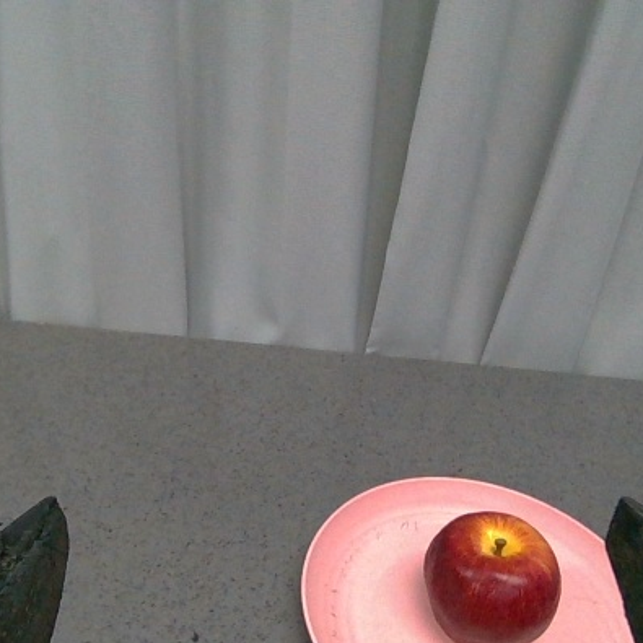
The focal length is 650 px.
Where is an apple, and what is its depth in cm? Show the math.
Pixel: (490, 568)
Edge pixels: (431, 607), (554, 554)
Size in pixels = √((554 − 431)² + (607 − 554)²) = 134 px
Physical size ≈ 7.7 cm
Depth = focal length × physical size / size in pixels = 650 × 7.7 / 134 = 37.4 cm
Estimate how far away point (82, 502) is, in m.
0.50
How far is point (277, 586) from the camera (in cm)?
44.3
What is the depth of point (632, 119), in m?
0.56
